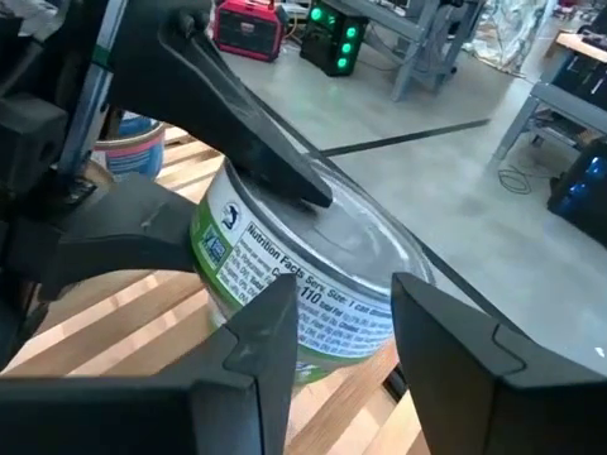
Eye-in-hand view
In camera depth, does carrying the silver lid at [371, 247] to the blue-labelled tin at [130, 144] take it farther from the lens or closer to the lens?
Farther.
which way would the blue-labelled tin at [130, 144] have to go, left or right, to be in the middle of the frame horizontally?
Right.
With the silver lid at [371, 247] as the reference, is the blue-labelled tin at [130, 144] down or up on screen?
Up.
Compared with the blue-labelled tin at [130, 144], which side is the silver lid at [371, 247] on in the image, left or right?
Right.
